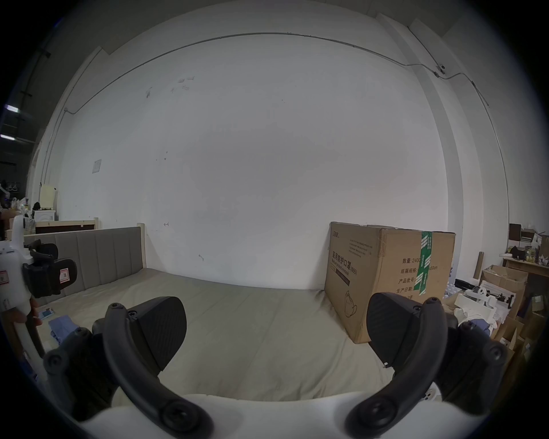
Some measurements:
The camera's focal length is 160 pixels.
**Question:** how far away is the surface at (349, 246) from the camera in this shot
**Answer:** about 75.8cm

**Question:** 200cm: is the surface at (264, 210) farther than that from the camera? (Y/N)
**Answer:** N

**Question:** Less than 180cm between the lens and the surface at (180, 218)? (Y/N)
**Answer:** Y

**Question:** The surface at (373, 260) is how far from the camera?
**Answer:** about 51.8cm

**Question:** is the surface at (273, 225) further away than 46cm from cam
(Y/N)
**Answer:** Y

